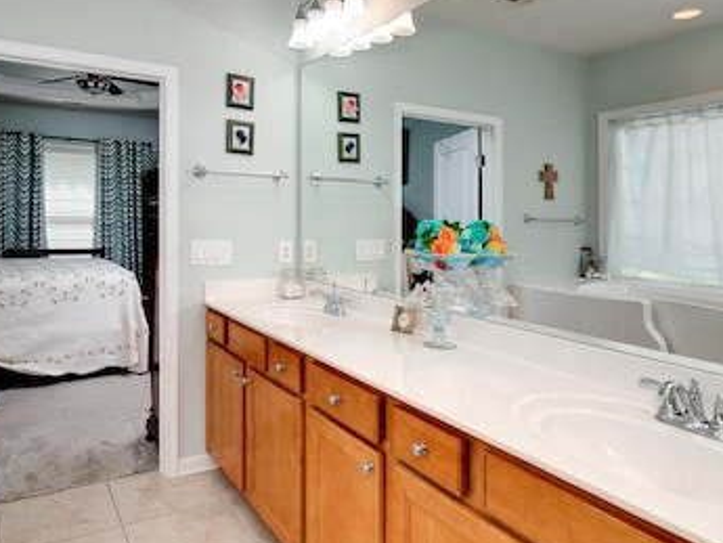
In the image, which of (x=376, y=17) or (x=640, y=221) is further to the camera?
(x=376, y=17)

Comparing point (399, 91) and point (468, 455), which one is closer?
point (468, 455)

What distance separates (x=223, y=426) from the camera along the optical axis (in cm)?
233

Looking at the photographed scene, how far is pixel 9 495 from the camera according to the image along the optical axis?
223cm

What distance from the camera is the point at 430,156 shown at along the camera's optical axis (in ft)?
6.66

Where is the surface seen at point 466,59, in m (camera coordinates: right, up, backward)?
(0.37, 0.78, -1.86)

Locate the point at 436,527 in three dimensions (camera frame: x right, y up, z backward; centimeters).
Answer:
(15, -55, -119)

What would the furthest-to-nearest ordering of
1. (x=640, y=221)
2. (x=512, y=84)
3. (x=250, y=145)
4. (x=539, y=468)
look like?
1. (x=250, y=145)
2. (x=512, y=84)
3. (x=640, y=221)
4. (x=539, y=468)

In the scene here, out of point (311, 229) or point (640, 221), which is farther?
point (311, 229)

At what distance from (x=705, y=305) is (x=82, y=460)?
2.75 m

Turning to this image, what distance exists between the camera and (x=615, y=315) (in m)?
1.47

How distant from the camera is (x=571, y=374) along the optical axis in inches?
58.9

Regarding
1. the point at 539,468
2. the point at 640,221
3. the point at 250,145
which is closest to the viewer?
the point at 539,468

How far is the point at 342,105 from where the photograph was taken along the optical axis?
2.49 meters

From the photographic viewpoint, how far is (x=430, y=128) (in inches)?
79.4

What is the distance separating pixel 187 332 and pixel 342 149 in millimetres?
1195

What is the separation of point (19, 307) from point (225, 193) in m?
1.97

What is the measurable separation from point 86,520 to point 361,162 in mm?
1958

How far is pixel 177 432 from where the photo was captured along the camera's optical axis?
251cm

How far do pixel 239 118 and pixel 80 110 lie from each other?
4.33 meters

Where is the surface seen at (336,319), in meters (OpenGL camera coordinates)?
(-0.13, -0.20, -2.29)

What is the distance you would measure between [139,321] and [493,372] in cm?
322

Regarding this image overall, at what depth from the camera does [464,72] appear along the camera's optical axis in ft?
6.13
